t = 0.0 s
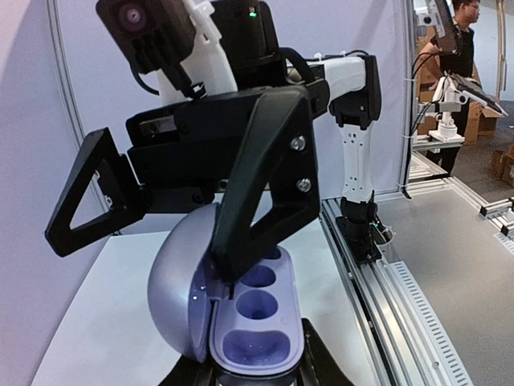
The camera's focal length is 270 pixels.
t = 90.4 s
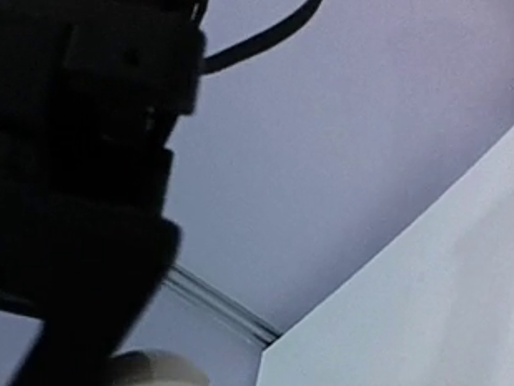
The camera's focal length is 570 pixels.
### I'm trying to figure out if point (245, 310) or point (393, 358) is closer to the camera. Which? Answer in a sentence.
It looks like point (393, 358) is nearer.

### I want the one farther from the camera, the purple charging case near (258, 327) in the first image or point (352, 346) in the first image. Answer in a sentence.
The farther one is point (352, 346) in the first image.

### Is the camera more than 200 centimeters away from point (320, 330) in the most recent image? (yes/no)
no

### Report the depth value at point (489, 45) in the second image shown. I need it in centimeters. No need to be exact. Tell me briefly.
71 centimeters from the camera.

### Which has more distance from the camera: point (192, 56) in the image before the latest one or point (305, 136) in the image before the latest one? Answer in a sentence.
Point (192, 56) in the image before the latest one is more distant.

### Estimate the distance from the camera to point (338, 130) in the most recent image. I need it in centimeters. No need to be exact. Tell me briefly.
Close to 80 centimeters.

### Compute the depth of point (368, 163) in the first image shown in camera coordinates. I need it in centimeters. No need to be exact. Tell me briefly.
54 centimeters.

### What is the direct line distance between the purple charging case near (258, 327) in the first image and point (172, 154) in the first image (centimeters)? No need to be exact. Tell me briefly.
Roughly 12 centimeters in a straight line.

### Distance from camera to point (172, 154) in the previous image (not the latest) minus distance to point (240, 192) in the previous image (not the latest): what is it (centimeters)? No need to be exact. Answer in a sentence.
The gap is 7 centimeters.

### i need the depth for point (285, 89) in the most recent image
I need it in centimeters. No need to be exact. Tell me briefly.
About 78 centimeters from the camera.

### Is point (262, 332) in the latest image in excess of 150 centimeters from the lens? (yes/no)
no

